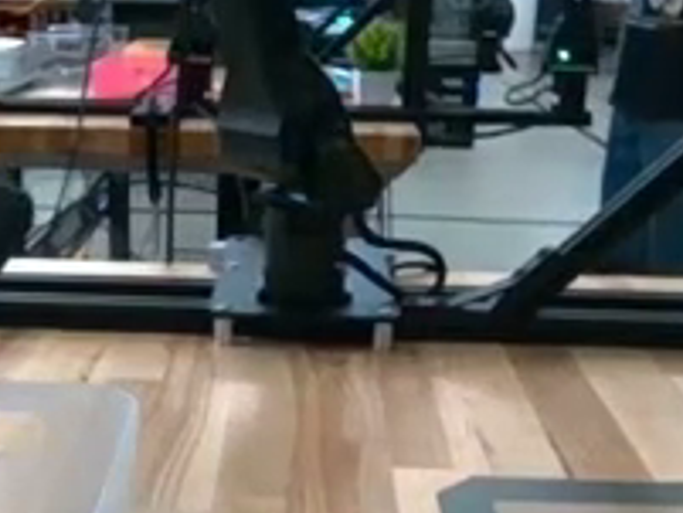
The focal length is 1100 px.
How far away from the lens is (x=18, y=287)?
78.3 centimetres

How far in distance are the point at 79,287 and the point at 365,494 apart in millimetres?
338

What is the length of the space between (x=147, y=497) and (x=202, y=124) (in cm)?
125.5

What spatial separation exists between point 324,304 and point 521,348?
0.14 m

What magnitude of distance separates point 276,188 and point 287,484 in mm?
255

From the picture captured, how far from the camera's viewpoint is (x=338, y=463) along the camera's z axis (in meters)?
0.56

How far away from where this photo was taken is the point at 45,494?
0.47 metres

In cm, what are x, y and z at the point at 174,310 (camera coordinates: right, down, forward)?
(-11.5, 3.8, 75.0)

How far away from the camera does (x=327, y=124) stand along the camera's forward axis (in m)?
0.72

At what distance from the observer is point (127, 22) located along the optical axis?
116.56 inches

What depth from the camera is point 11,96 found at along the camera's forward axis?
186.9 centimetres

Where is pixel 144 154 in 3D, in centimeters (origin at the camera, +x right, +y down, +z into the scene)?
(-30.9, -15.5, 171.5)

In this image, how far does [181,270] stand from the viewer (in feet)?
2.69

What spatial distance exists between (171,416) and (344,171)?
0.21 metres

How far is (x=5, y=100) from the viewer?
186.6 centimetres

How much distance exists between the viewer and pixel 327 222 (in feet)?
2.43

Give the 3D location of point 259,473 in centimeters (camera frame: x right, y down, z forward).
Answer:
(-4.2, 11.0, 54.6)
